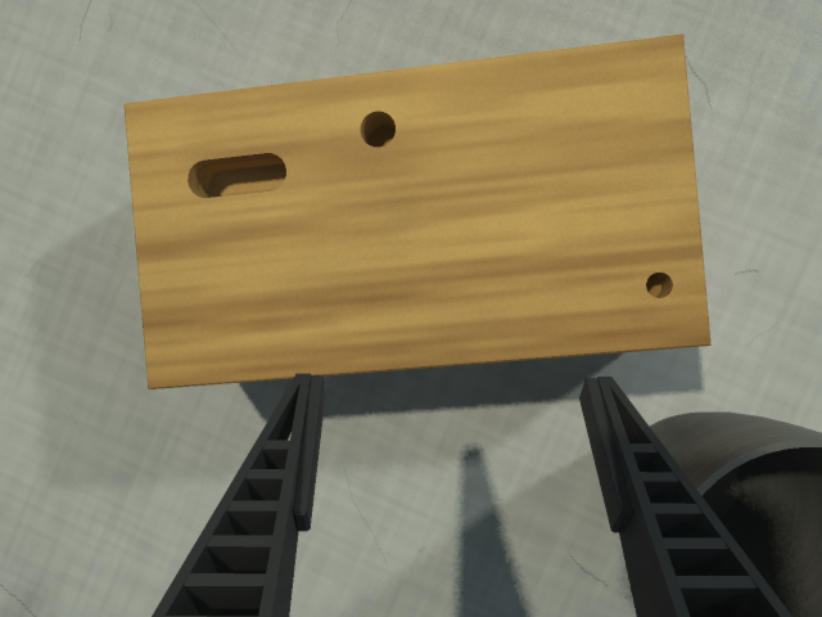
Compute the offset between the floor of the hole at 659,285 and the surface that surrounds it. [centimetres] About 0.9 cm
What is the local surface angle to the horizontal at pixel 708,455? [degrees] About 90°
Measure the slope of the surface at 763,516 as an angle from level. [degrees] About 77°
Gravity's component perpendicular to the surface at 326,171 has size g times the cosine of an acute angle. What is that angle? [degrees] About 0°
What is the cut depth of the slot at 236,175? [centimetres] About 1.3 cm
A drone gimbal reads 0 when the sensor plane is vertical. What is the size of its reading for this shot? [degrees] About 84°
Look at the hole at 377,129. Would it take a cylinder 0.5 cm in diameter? Yes
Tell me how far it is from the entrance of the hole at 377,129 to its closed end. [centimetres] About 1.2 cm
